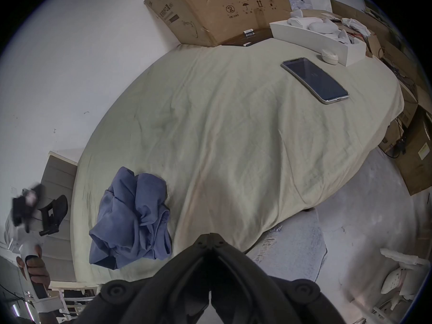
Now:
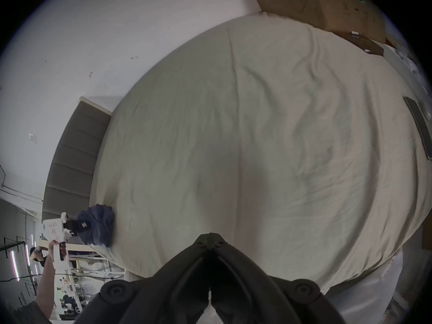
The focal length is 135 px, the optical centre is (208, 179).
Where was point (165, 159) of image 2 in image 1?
[101, 197]
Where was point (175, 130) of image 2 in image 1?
[104, 177]
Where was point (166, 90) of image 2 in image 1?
[104, 145]
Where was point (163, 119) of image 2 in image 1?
[100, 170]
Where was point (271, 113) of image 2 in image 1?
[139, 153]
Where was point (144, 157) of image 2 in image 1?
[93, 198]
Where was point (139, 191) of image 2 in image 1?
[92, 222]
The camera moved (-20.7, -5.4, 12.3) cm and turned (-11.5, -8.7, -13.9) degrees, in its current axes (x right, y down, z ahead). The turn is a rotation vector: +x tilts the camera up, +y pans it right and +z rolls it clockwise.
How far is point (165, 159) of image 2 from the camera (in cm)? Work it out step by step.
In image 1: (101, 197)
Lens distortion: too large to triangulate
Estimated depth ~ 29.7 cm
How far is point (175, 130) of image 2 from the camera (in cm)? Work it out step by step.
In image 1: (104, 177)
Lens distortion: too large to triangulate
Estimated depth ~ 30.6 cm
